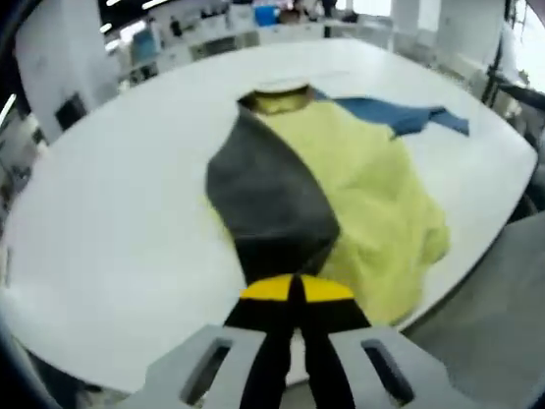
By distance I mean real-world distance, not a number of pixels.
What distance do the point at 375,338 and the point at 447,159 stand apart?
0.357 m

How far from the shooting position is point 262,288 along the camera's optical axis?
0.099 metres

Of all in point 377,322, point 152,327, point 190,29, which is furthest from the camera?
point 190,29

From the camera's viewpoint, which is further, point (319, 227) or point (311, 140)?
point (311, 140)

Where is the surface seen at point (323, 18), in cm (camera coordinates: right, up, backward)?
(60.9, 247.6, -190.5)

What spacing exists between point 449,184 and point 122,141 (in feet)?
2.328

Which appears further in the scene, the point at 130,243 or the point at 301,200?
the point at 130,243

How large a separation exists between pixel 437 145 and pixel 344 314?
379 millimetres

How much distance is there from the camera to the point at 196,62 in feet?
2.666

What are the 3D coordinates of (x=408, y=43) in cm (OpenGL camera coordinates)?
(211.7, 256.6, -206.7)

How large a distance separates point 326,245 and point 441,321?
0.509 feet

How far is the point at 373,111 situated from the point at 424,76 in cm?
50.1

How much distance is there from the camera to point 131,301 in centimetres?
19.3

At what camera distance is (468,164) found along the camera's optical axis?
24.6 cm

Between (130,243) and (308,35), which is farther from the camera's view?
(308,35)

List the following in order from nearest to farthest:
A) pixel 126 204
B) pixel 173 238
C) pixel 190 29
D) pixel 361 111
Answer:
pixel 173 238
pixel 126 204
pixel 361 111
pixel 190 29

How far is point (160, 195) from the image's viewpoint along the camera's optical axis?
0.290m

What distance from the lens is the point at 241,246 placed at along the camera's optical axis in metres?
0.184

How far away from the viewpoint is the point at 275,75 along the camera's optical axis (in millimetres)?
533

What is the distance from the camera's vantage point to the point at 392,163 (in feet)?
0.724

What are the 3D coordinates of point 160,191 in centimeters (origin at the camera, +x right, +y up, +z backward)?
(-17.6, 1.8, -29.5)

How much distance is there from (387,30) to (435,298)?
2.785m

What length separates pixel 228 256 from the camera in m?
0.221
